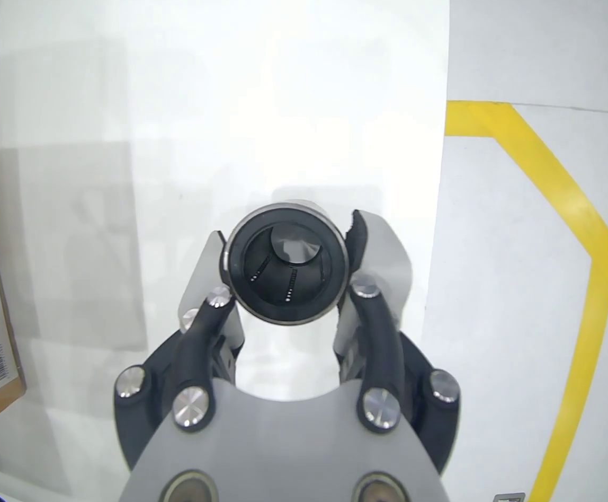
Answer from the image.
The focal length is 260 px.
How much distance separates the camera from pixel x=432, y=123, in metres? about 0.146 metres
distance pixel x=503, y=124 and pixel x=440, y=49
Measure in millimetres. about 766 millimetres
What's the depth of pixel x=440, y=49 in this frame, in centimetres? about 13.5 centimetres
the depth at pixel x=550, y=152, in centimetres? about 67.9 centimetres
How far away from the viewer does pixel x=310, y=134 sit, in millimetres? about 153 millimetres
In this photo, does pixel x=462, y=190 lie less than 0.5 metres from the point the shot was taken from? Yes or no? no
